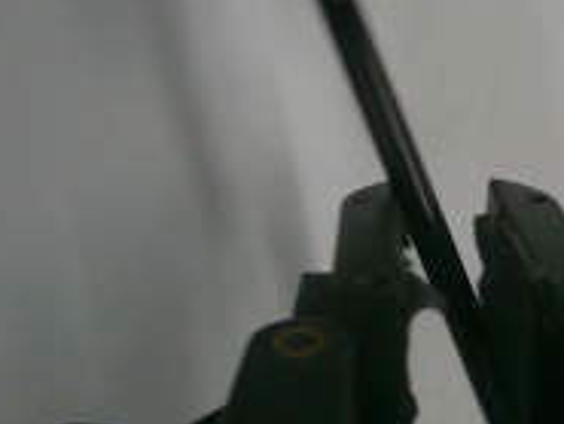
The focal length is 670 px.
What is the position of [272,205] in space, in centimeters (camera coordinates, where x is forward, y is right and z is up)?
(14.6, -0.1, 0.1)

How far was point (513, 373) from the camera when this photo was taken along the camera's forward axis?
0.079m

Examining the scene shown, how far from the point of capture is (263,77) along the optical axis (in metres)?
0.152

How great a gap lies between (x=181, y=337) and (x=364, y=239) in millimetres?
61

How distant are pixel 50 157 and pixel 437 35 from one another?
0.096 m

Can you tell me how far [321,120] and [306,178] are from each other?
0.048 feet

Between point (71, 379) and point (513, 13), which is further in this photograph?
point (513, 13)

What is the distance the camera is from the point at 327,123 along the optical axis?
0.503 feet

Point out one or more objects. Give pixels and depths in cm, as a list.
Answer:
- comb (410, 178): 8.9 cm

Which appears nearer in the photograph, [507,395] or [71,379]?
[507,395]

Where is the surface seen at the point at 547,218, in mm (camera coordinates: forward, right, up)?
(87, 37, -1)

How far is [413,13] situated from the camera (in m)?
0.165

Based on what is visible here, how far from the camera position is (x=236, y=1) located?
6.05 inches

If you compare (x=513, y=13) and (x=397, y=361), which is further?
(x=513, y=13)

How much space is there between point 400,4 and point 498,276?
9.9 centimetres

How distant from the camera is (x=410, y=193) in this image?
0.089m

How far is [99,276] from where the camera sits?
0.134m

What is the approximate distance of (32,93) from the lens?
13.9 cm
